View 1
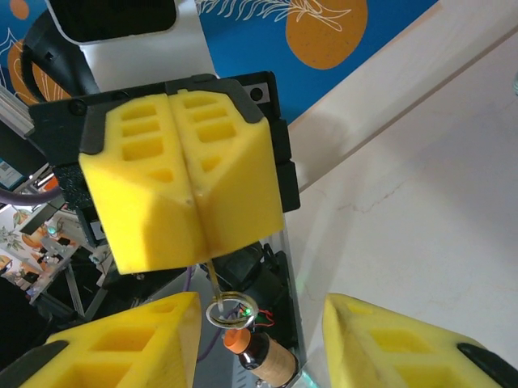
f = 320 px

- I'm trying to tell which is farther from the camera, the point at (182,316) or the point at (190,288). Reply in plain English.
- The point at (190,288) lies farther out.
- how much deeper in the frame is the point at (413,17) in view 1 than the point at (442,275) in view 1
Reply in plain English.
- Around 27.2 centimeters deeper.
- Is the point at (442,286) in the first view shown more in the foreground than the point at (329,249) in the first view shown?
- yes
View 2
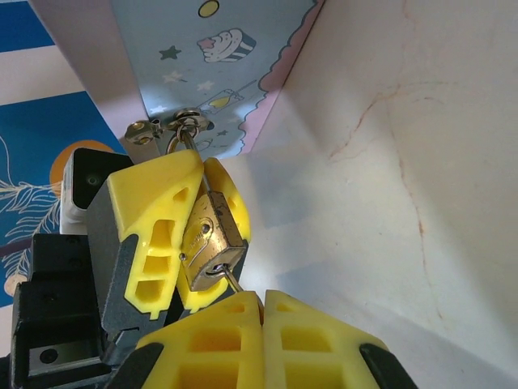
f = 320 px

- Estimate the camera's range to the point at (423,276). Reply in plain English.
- The camera is 8.3 centimeters from the point at (423,276).
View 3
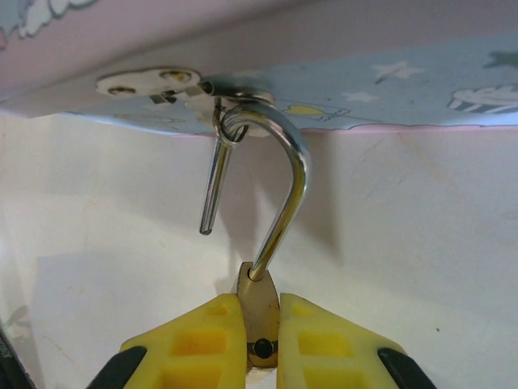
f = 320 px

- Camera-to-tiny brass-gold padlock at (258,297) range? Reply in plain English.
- 8.6 centimeters from the camera.
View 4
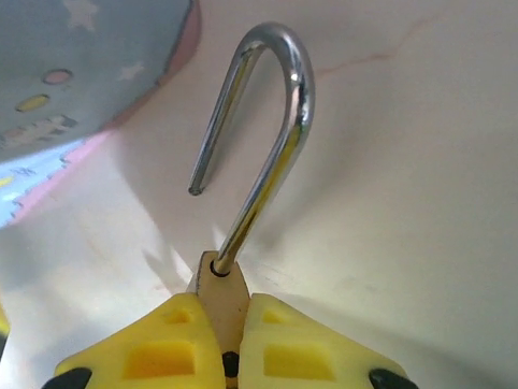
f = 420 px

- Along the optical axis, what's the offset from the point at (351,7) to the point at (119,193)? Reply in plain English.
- By about 6.1 centimeters.
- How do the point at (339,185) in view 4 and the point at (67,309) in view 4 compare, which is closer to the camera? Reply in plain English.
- the point at (339,185) in view 4
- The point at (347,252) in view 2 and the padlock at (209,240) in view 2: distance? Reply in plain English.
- Estimated: 5.3 centimeters.
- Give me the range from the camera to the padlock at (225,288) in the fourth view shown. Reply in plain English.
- I'd estimate 9.3 centimeters.
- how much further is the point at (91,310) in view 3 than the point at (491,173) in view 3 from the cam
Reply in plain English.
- The point at (91,310) in view 3 sits 12.6 centimeters further back.
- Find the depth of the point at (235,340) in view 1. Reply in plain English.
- 35.3 centimeters.
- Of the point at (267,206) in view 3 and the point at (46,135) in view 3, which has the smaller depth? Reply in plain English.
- The closer one is the point at (267,206) in view 3.
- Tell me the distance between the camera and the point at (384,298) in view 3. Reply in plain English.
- Roughly 9.0 centimeters.
